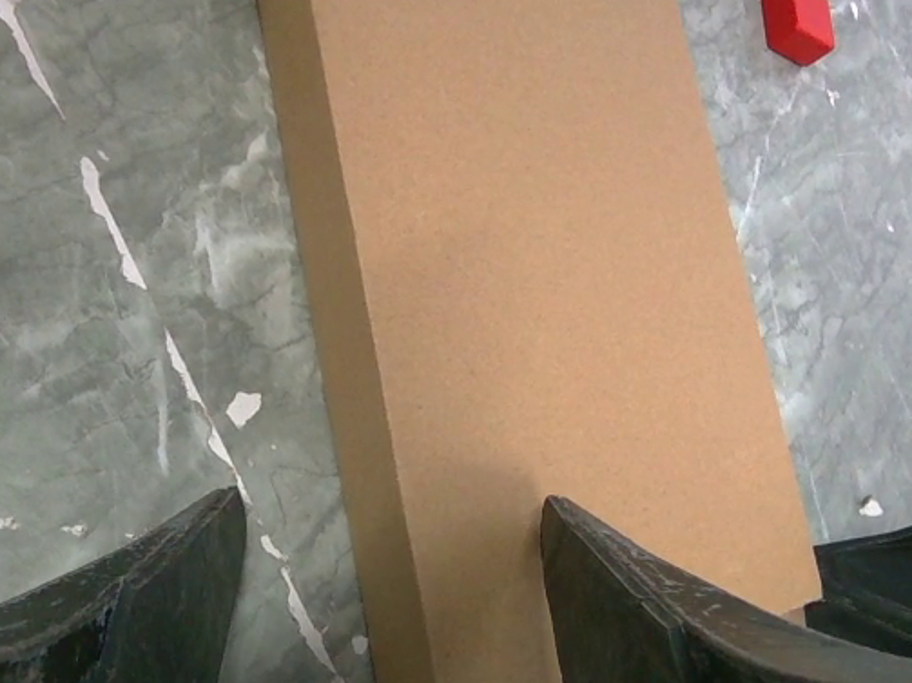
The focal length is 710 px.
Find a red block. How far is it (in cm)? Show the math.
Pixel: (809, 22)
Endpoints: (765, 28), (831, 20)
Size in pixels = sqrt((831 - 765)^2 + (28 - 20)^2) = 66 px
Real size ≈ 3.0 cm
Distance from the camera = focal length * real size / size in pixels = 710 * 3.0 / 66 = 32.3 cm
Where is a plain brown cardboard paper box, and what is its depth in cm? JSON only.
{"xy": [532, 296], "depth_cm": 16.5}
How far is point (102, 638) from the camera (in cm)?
8.6
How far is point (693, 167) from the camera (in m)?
0.202
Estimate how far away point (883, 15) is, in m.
0.378
